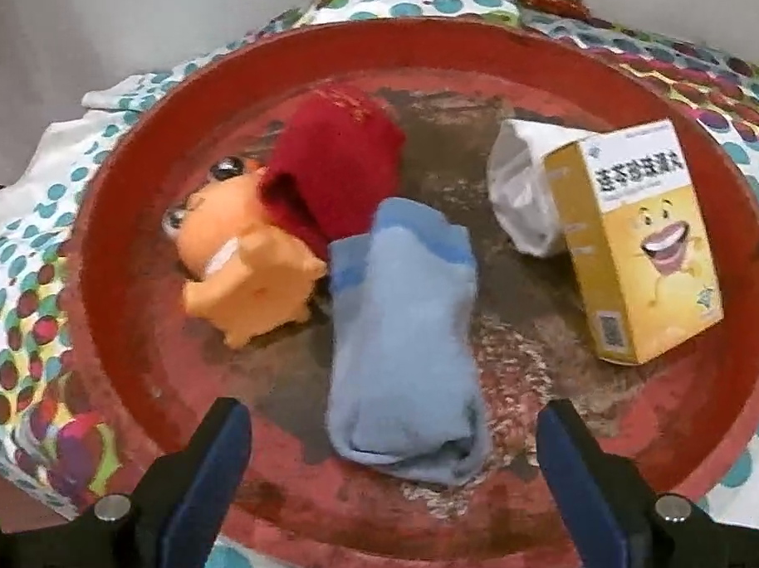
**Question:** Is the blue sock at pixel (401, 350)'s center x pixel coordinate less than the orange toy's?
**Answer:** no

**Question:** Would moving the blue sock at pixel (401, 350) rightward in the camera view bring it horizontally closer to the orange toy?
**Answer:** no

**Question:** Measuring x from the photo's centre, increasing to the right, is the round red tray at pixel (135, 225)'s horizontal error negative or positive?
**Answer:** negative

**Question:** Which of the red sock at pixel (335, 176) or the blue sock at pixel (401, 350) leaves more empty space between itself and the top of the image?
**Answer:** the blue sock

